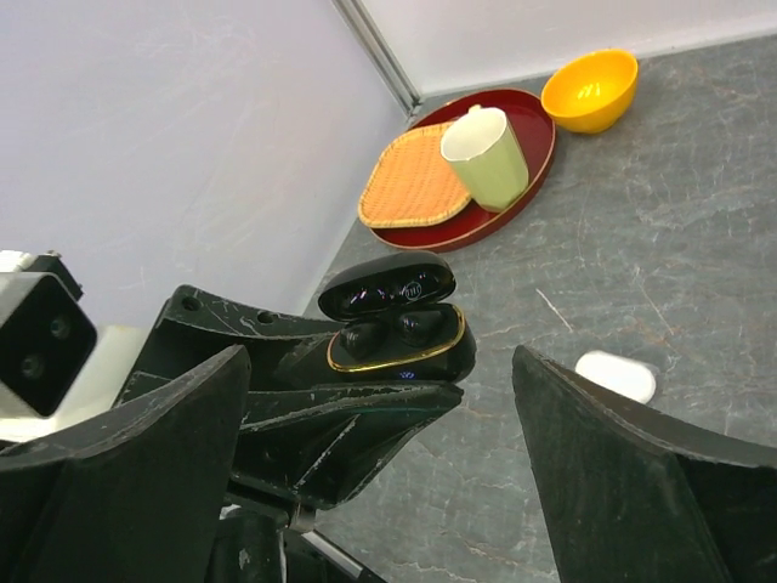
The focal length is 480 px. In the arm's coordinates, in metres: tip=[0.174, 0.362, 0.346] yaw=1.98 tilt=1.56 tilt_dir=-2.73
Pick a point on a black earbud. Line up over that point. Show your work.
Black earbud: pixel (417, 327)
Where the gripper would land: (425, 395)
Error right in the image ≈ 0.007 m
Error up in the image ≈ 0.018 m
Image right, in the arm's axes = (cos(yaw), sin(yaw)) = (cos(1.98), sin(1.98)) = (-0.398, 0.917)
Image up, in the arm's axes = (-sin(yaw), cos(yaw)) = (-0.917, -0.398)
Move = error right × image right + error up × image up = 0.007 × (-0.398, 0.917) + 0.018 × (-0.917, -0.398) = (-0.019, -0.001) m
Goal = tip + move = (0.174, 0.362) + (-0.019, -0.001) = (0.155, 0.361) m
Distance to move = √((-0.019)² + (-0.001)²) = 0.019 m
Lined up to begin with (within 0.02 m)? 0.019 < 0.02, so yes
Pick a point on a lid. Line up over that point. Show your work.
Lid: pixel (392, 282)
Where the gripper would land: (425, 395)
Error right in the image ≈ 0.004 m
Error up in the image ≈ 0.033 m
Image right, in the arm's axes = (cos(yaw), sin(yaw)) = (cos(1.98), sin(1.98)) = (-0.398, 0.917)
Image up, in the arm's axes = (-sin(yaw), cos(yaw)) = (-0.917, -0.398)
Move = error right × image right + error up × image up = 0.004 × (-0.398, 0.917) + 0.033 × (-0.917, -0.398) = (-0.032, -0.009) m
Goal = tip + move = (0.174, 0.362) + (-0.032, -0.009) = (0.142, 0.353) m
Distance to move = √((-0.032)² + (-0.009)²) = 0.033 m
Lined up to begin with (within 0.02 m)? 0.033 ≥ 0.02, so no
